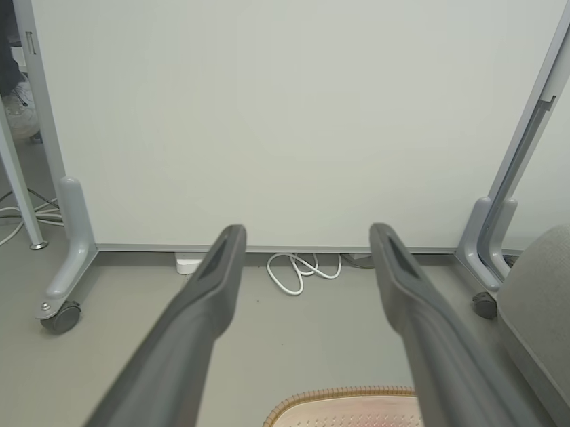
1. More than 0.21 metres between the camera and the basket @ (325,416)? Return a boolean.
True
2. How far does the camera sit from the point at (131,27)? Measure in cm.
Around 57.4 centimetres.
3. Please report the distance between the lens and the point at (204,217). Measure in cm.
Around 77.2 centimetres.
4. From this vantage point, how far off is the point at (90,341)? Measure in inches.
Around 25.9 inches.
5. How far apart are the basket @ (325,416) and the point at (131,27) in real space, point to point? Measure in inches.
Around 26.8 inches.
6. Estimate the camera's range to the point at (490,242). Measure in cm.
Around 85.2 centimetres.
